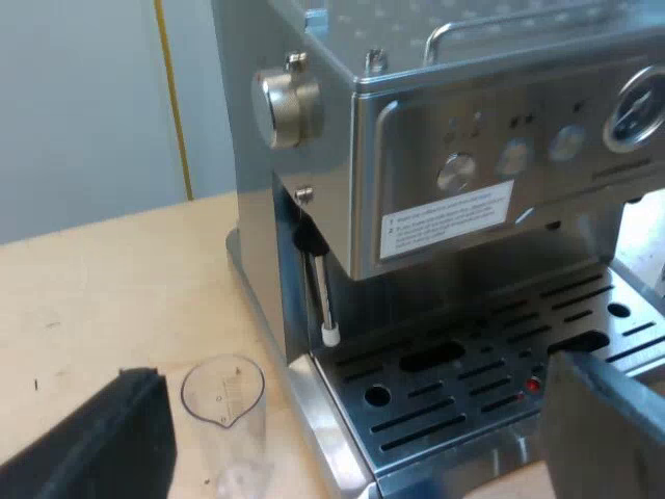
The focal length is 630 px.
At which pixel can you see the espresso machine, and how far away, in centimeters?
[468, 156], 27.5 centimeters

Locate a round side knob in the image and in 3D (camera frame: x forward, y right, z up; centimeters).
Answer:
[287,104], at (29.8, -2.5, 7.6)

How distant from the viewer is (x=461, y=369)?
477 mm

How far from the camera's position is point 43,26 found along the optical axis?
3.051ft

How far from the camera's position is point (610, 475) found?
0.095m

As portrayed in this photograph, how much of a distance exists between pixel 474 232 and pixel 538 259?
249mm

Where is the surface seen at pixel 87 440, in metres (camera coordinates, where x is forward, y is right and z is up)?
(0.089, -0.035, -0.024)

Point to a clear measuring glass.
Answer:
(224,412)

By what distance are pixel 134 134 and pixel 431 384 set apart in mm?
810

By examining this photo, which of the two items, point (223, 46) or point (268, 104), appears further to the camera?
point (223, 46)

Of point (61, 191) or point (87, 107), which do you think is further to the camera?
point (61, 191)

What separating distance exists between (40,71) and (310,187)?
819mm

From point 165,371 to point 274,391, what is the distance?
9.8cm

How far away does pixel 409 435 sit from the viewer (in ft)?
1.420

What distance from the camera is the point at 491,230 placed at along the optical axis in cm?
31.4

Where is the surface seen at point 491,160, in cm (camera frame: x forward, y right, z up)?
(28.3, 6.7, 4.7)

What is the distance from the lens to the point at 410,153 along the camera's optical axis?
10.25 inches

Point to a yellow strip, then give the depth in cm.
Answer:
(173,97), 106.8 cm

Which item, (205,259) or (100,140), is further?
(100,140)

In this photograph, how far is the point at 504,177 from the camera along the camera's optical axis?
29.3 cm

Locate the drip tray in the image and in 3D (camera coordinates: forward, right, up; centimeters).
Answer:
(489, 386), at (46.5, 10.9, -8.9)

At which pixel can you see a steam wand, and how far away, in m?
[325,295], 0.436 m

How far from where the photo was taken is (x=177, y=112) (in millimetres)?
1086
